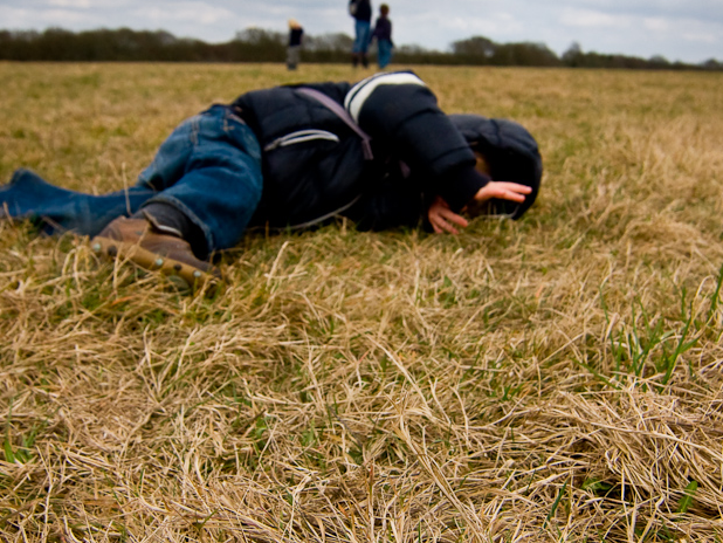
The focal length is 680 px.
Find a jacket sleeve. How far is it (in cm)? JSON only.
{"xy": [417, 135], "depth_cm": 108.5}
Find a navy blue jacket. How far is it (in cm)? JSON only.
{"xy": [341, 160], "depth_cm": 115.7}
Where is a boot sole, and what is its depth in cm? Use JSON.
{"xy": [159, 263], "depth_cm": 91.6}
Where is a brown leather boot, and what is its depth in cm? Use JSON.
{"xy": [155, 252], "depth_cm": 92.7}
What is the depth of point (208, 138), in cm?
110.7
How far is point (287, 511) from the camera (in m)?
0.61
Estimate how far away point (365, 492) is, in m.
0.63
